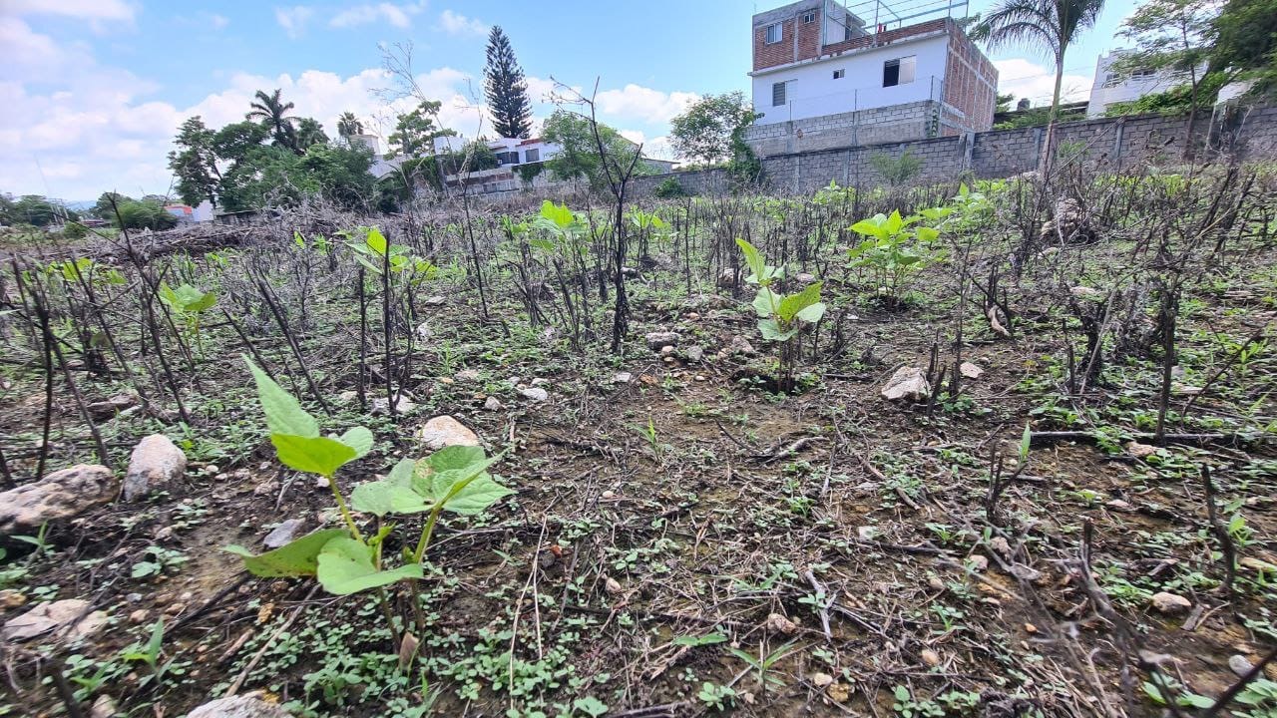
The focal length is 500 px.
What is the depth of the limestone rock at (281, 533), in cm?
137.7
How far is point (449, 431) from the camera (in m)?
1.85
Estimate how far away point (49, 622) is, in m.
1.09
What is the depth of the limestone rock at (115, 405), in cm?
212.9
